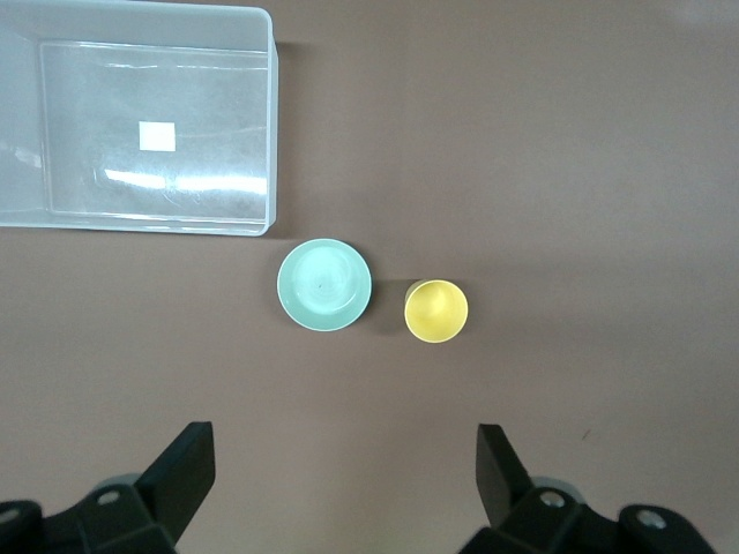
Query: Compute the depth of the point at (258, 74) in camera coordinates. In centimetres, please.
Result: Roughly 56.7 centimetres from the viewpoint.
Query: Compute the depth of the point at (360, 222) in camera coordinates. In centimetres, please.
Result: Roughly 60.2 centimetres from the viewpoint.
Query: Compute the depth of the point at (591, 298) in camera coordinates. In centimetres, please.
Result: Roughly 62.7 centimetres from the viewpoint.
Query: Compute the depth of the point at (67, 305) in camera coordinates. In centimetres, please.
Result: Roughly 60.0 centimetres from the viewpoint.
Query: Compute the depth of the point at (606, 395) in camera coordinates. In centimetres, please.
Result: Roughly 64.9 centimetres from the viewpoint.
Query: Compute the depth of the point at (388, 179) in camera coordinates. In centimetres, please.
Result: Roughly 59.4 centimetres from the viewpoint.
